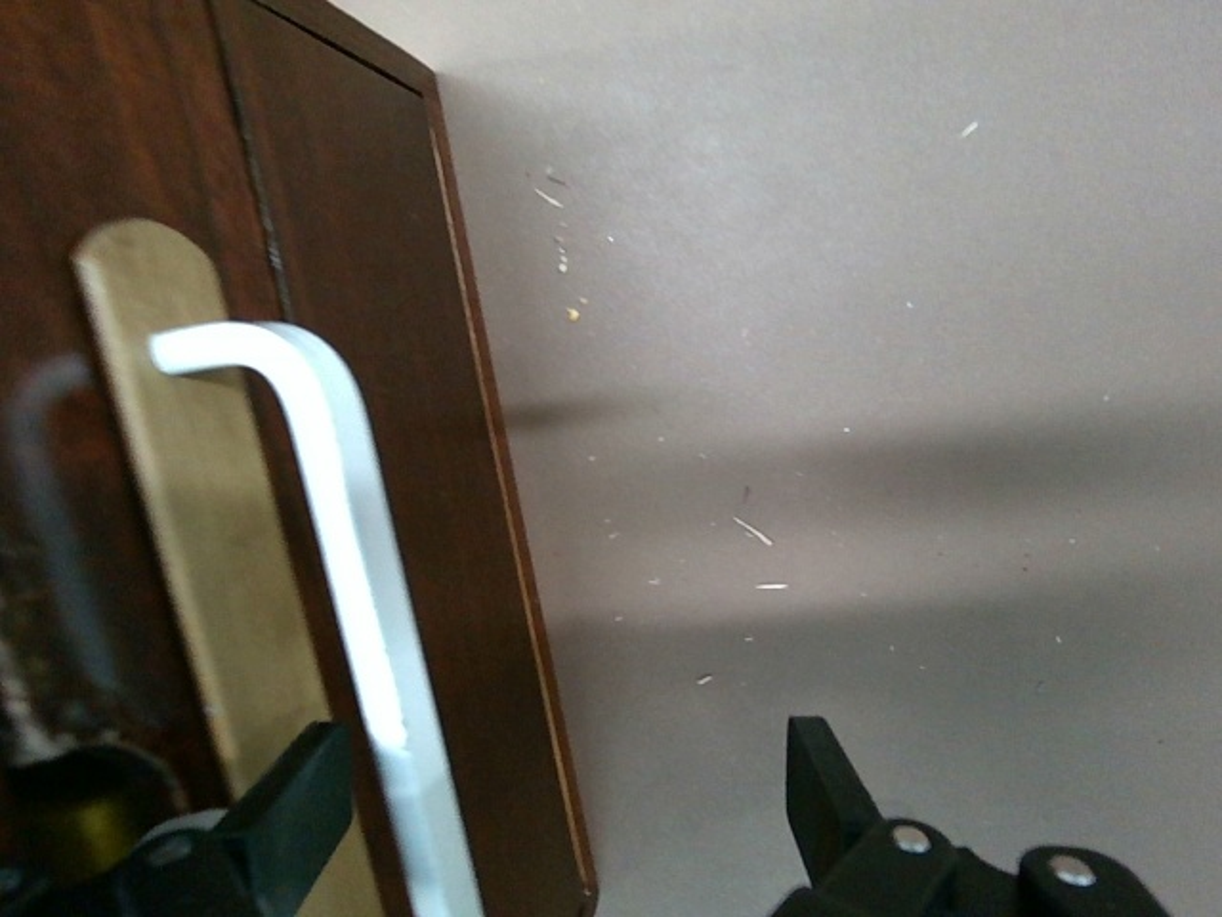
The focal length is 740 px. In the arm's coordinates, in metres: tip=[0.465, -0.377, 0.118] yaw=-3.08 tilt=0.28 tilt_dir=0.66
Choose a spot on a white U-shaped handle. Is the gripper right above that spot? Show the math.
White U-shaped handle: pixel (316, 390)
Where the gripper would land: (667, 547)
Offset right in the picture ≈ -0.036 m
Offset up in the picture ≈ 0.082 m
Picture right, in the arm's axes = (cos(yaw), sin(yaw)) = (cos(-3.08), sin(-3.08)) = (-0.998, -0.062)
Picture up, in the arm's axes = (-sin(yaw), cos(yaw)) = (0.062, -0.998)
Move = offset right × picture right + offset up × picture up = -0.036 × (-0.998, -0.062) + 0.082 × (0.062, -0.998) = (0.041, -0.080) m
Goal = tip + move = (0.465, -0.377) + (0.041, -0.080) = (0.506, -0.457) m
Length of the move = √(0.041² + (-0.080)²) = 0.090 m
Lined up (within 0.02 m)? 0.090 ≥ 0.02, so no
